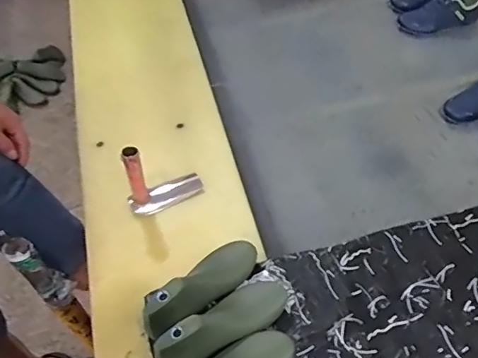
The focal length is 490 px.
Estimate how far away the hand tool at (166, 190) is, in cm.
77.9
